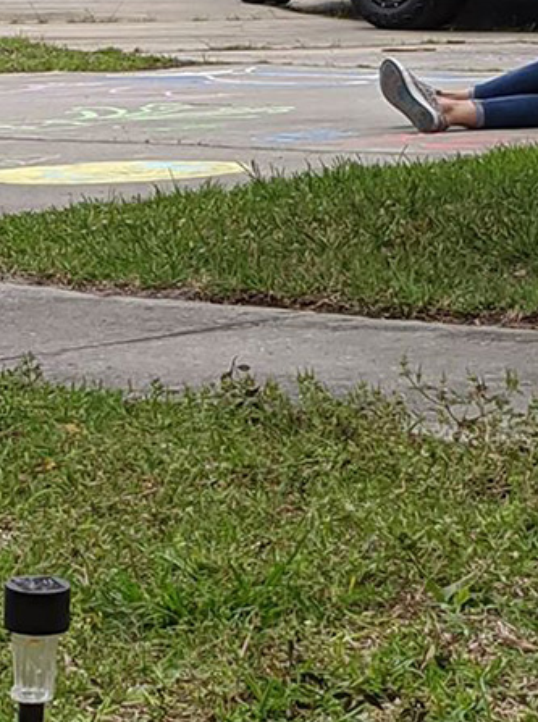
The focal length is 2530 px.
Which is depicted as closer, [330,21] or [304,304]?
[304,304]

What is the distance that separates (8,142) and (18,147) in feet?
0.53

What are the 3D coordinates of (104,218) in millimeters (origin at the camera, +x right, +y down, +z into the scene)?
(-514, -443, 7881)

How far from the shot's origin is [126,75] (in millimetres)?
12532

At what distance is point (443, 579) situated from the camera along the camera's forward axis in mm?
4321

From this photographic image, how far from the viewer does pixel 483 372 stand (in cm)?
580

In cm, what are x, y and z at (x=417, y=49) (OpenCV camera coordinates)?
(78, -164, 1322)

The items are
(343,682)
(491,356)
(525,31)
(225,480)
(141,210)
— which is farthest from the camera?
(525,31)

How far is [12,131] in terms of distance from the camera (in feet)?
34.6

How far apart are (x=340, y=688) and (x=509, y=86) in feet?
20.2

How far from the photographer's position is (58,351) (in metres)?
6.24

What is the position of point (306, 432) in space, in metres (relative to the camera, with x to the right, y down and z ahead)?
(0.08, 0.15, 5.21)

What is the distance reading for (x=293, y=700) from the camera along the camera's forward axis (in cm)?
388

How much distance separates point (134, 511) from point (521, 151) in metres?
4.40

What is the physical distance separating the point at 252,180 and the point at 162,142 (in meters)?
1.63

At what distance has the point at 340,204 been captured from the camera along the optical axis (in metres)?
7.67

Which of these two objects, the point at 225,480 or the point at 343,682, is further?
the point at 225,480

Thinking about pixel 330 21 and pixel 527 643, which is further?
pixel 330 21

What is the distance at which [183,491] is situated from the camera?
4837 mm

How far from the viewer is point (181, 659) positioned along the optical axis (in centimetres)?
407

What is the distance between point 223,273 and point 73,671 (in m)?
3.06

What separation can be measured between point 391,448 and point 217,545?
655mm

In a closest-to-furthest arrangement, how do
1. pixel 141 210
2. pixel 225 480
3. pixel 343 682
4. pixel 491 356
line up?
pixel 343 682 < pixel 225 480 < pixel 491 356 < pixel 141 210
